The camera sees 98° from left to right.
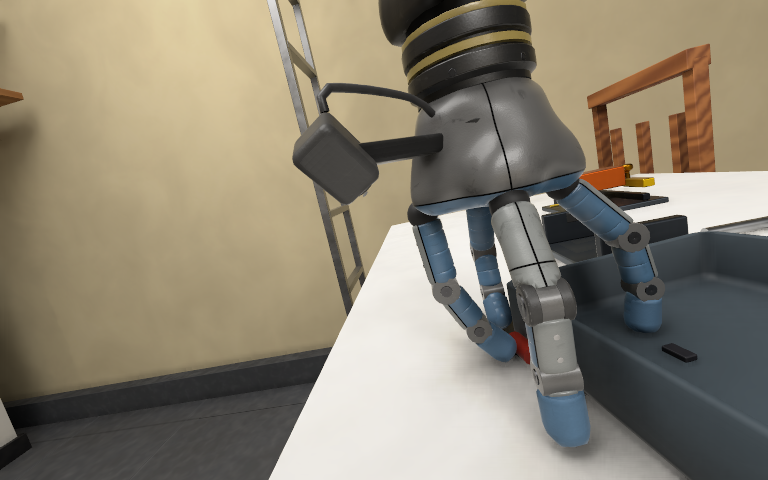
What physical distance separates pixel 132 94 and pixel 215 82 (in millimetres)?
402

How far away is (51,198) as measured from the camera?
165.9cm

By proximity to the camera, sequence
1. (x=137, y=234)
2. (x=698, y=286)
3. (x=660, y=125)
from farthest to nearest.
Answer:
(x=137, y=234), (x=660, y=125), (x=698, y=286)

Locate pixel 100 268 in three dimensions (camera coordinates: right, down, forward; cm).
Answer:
(-143.4, 14.4, 170.4)

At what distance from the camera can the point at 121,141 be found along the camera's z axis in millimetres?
1575

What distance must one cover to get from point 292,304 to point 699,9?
2.066m

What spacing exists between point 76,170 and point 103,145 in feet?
0.644

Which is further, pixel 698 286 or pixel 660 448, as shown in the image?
pixel 698 286

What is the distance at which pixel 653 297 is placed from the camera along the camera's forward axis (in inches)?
6.61

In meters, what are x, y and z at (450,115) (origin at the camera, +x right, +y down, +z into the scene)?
(0.028, -0.052, 0.141)

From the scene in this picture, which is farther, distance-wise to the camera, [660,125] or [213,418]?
[213,418]

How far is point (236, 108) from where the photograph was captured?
150.1 cm

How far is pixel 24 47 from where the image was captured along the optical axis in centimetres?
153.6

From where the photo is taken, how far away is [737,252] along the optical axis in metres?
0.199

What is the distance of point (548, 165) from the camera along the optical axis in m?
0.132

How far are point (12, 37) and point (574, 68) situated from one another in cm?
247.4

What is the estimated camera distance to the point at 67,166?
5.319ft

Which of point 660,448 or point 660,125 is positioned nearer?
point 660,448

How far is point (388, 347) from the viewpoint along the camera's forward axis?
0.758 feet

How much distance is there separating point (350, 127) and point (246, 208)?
2.018ft

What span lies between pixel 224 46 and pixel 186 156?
514 mm

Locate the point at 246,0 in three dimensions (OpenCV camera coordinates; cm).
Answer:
(-57.9, -100.8, 141.7)

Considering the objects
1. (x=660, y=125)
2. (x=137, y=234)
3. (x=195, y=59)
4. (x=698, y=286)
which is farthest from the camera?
(x=137, y=234)
